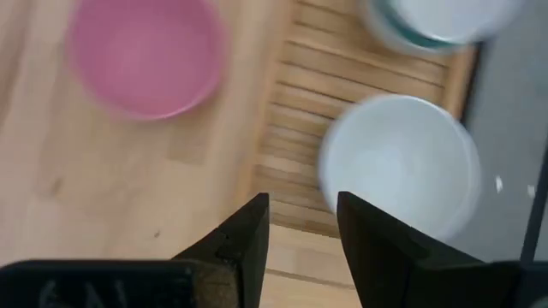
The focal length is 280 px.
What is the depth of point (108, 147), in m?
0.33
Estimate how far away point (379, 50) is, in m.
0.36
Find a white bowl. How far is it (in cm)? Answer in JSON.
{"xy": [398, 153], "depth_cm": 28.3}
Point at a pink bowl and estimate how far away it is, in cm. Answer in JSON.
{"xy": [145, 44], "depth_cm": 32.6}
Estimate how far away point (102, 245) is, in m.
0.33
